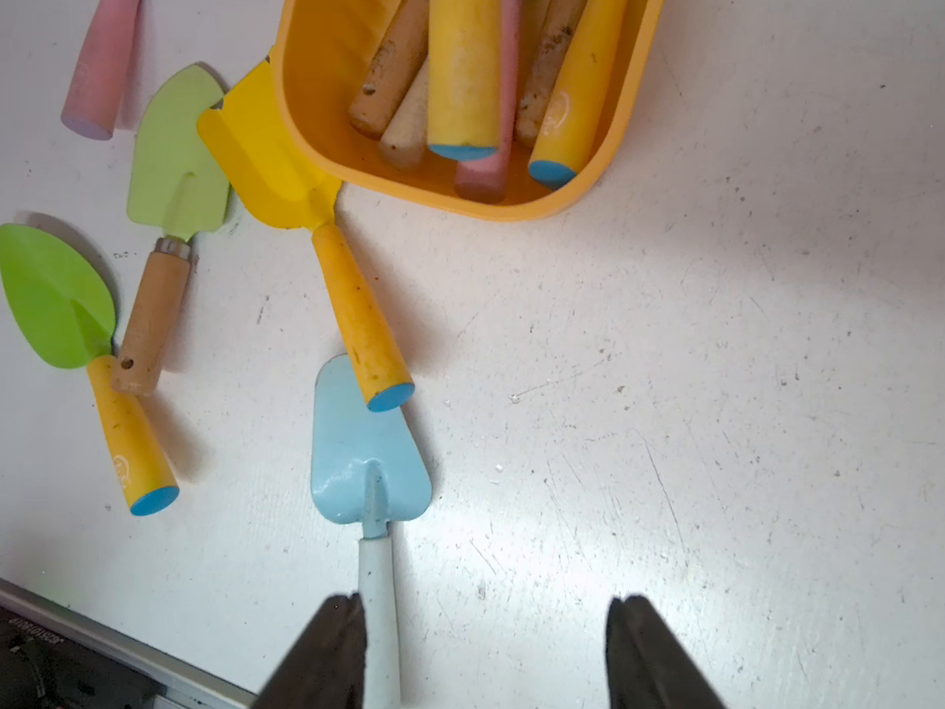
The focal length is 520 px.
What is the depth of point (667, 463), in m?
0.265
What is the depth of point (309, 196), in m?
0.308
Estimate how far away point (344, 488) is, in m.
0.293
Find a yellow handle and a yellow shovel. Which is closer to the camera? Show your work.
Yellow handle: at (378, 361), depth ~ 25.6 cm
Yellow shovel: at (285, 189), depth ~ 31.4 cm
Compare the depths: 25.6 < 31.4
Closer to the camera: yellow handle
